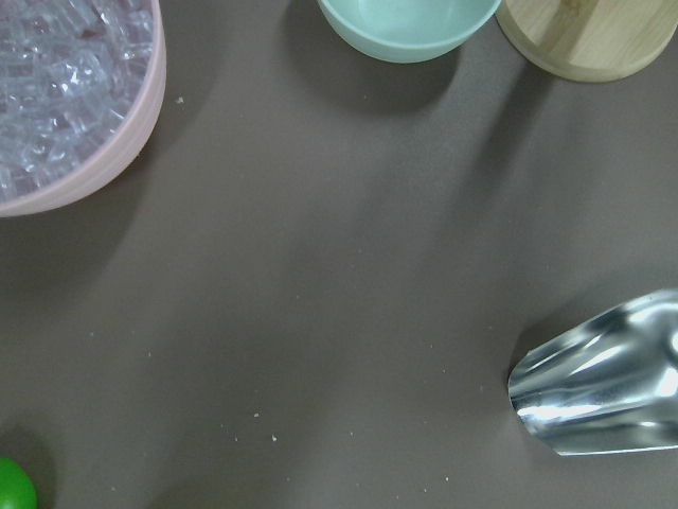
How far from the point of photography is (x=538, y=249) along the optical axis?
0.353 metres

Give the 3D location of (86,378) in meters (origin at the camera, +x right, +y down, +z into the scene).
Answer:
(-0.170, 0.084, 0.328)

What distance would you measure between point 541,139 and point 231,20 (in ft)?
0.817

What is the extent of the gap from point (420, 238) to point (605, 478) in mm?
207

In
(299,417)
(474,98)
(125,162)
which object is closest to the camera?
(125,162)

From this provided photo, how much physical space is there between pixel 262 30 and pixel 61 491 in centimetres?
34.9

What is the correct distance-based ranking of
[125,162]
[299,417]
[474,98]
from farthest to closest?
[474,98], [299,417], [125,162]

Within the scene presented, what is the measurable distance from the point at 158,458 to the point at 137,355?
0.069 m

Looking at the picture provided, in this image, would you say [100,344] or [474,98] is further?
[474,98]

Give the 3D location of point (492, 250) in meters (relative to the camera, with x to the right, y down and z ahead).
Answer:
(0.109, -0.002, 0.352)

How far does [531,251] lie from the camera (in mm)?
353

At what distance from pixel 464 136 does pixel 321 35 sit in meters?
0.132

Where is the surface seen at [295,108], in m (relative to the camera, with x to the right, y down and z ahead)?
(-0.033, -0.106, 0.360)

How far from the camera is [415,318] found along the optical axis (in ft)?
1.125

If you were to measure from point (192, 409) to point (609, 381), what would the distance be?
0.279m

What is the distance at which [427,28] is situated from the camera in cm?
36.6

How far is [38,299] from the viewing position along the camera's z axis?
0.333 meters

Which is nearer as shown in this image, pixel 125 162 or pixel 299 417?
pixel 125 162

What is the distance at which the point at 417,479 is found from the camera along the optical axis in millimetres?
328

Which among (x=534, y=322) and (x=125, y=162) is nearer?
(x=125, y=162)

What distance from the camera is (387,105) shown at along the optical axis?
1.195 feet

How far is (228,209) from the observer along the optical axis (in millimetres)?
348

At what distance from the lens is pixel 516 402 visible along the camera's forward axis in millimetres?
334
